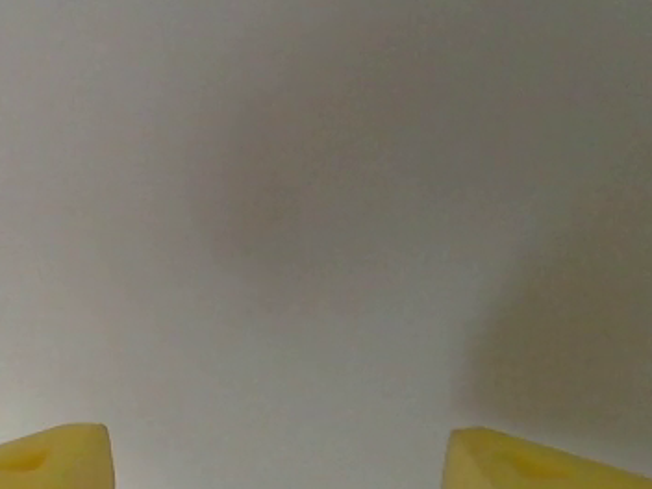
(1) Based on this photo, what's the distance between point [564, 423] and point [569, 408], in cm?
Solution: 0.3 cm
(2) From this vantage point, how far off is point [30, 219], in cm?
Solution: 10.8 cm
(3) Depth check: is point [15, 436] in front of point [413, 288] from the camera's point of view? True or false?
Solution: false
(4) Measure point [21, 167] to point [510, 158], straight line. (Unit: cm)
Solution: 6.8 cm
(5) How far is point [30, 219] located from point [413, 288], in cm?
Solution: 5.8 cm
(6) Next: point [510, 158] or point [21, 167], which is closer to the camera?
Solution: point [510, 158]
